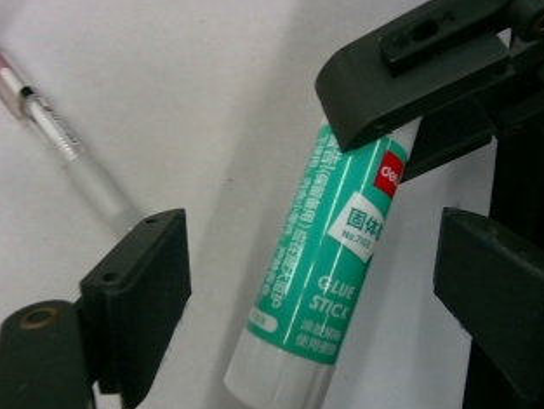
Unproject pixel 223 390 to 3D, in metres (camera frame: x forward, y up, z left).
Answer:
(0.136, -0.067, 0.018)

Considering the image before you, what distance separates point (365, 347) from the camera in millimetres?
142

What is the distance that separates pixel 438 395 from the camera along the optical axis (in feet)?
0.449

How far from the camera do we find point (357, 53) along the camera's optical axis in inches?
2.99

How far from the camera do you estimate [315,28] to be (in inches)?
7.44

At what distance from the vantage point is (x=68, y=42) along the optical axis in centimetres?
18.2

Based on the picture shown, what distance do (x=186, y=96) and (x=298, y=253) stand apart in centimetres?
12.3

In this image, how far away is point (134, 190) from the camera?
0.159 metres

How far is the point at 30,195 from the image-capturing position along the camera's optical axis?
15.7 cm

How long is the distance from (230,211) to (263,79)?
0.067m

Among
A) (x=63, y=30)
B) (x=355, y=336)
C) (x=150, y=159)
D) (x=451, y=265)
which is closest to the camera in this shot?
(x=451, y=265)

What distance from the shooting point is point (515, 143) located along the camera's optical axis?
0.170m

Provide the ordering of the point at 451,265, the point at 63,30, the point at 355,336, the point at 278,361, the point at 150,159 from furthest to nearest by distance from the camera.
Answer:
the point at 63,30
the point at 150,159
the point at 355,336
the point at 451,265
the point at 278,361

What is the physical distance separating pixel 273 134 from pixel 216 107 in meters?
0.030

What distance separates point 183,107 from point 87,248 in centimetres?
7.3

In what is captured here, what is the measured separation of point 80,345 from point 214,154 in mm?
111

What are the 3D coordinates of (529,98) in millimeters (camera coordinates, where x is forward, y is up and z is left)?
(92, 27, -65)

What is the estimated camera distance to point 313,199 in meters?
0.078

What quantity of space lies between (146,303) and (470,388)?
125 millimetres

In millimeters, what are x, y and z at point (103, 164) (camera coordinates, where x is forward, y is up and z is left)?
(162, 17, 72)

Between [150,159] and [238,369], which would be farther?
[150,159]

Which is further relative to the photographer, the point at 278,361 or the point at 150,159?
the point at 150,159

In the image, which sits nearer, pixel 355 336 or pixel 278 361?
pixel 278 361
